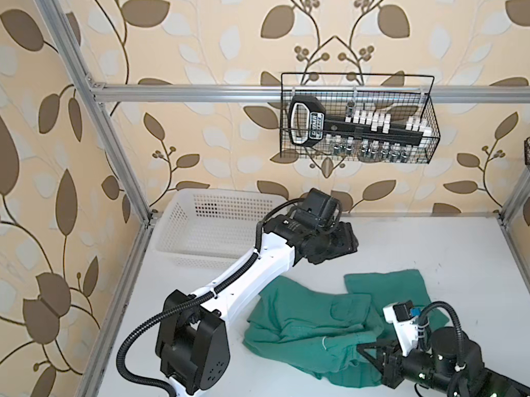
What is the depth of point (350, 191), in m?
1.203
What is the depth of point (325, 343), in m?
0.758
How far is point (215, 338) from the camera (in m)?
0.493
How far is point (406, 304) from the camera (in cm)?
66.3
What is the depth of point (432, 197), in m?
1.214
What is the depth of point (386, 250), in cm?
120.5
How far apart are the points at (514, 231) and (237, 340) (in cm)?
95.8
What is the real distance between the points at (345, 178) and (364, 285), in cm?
33.7
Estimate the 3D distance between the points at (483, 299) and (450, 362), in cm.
53.2
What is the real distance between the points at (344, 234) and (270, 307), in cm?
27.5
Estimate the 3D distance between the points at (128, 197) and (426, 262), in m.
0.929
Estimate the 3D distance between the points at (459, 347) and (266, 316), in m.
0.480
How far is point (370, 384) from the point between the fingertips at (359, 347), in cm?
16.7
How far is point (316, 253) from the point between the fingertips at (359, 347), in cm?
20.6
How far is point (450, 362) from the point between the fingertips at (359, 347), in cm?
20.7
